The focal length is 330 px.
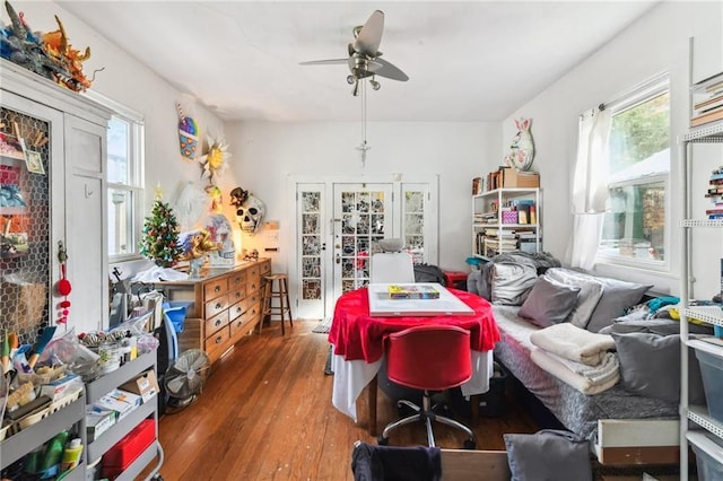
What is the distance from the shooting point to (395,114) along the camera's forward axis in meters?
4.23

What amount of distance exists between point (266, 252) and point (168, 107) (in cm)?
208

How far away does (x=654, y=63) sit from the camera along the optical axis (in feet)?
7.20

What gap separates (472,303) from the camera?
2.39 m

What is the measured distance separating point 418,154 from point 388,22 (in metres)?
2.40

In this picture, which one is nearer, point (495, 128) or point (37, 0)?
point (37, 0)

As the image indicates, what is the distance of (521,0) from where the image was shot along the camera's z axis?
6.77ft

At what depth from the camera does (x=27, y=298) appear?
4.37 ft

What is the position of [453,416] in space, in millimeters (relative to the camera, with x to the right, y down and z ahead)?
(654, 1248, 2336)

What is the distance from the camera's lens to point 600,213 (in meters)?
2.65

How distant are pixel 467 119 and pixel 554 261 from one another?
2.23 meters

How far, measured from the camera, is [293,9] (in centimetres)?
215

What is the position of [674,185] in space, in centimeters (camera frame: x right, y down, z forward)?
(198, -35, 208)

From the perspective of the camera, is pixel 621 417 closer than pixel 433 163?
Yes

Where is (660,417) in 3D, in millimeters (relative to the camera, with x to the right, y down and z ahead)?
(1418, 839, 1560)

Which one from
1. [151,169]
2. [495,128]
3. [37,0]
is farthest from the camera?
[495,128]

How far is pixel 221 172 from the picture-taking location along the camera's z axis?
4176mm

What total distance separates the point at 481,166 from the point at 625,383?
350 cm

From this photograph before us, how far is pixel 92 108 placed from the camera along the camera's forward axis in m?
1.58

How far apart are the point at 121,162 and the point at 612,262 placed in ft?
13.7

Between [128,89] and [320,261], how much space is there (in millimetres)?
2793

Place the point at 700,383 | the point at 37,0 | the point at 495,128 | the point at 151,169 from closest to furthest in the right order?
the point at 700,383
the point at 37,0
the point at 151,169
the point at 495,128

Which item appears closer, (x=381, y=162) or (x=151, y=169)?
(x=151, y=169)
